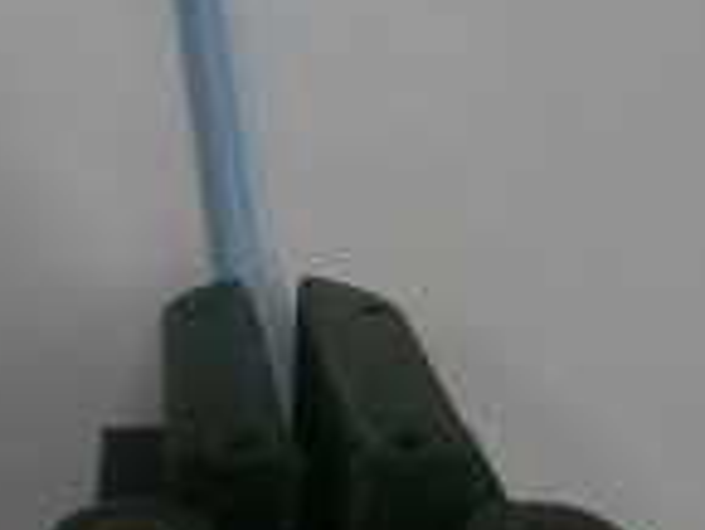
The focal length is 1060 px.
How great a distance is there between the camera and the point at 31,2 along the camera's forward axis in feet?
0.387

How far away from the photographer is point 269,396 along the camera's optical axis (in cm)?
8.3

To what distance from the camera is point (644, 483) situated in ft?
0.401

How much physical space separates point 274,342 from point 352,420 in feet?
0.065

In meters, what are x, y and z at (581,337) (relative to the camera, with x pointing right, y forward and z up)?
(0.025, 0.124, -0.008)

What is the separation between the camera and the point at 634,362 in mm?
125

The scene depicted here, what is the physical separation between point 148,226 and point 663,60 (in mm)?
64

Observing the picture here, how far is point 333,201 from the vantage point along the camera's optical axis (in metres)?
0.121

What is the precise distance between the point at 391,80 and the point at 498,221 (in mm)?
20

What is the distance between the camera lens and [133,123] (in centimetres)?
11.8

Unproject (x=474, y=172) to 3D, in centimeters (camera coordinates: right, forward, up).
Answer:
(1.3, 12.5, 1.0)

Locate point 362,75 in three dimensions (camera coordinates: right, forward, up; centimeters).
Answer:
(0.1, 12.5, 2.2)

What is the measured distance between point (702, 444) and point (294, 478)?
6.4cm

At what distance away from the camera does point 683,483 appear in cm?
12.3

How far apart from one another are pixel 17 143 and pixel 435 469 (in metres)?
0.063

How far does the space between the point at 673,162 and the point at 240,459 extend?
0.247 feet

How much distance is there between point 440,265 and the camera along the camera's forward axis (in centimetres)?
12.2

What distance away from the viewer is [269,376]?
0.283 ft
